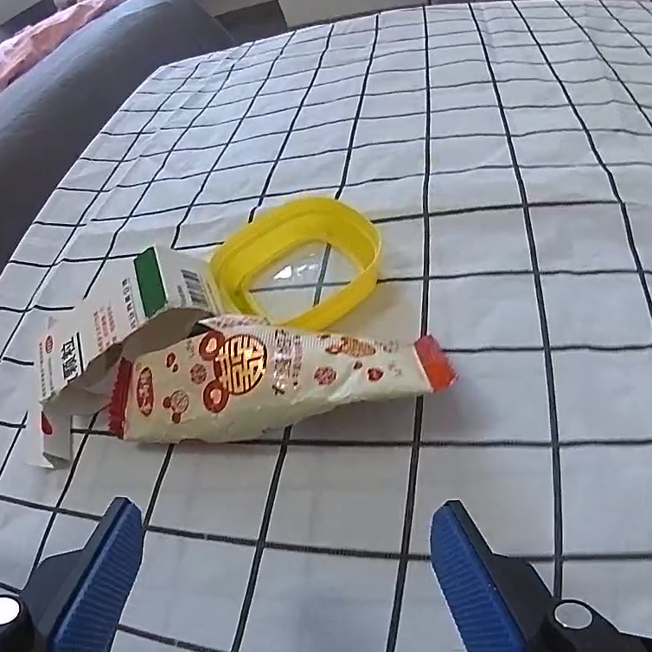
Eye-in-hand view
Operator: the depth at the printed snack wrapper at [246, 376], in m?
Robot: 0.177
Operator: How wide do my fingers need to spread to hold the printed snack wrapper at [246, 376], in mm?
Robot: 35
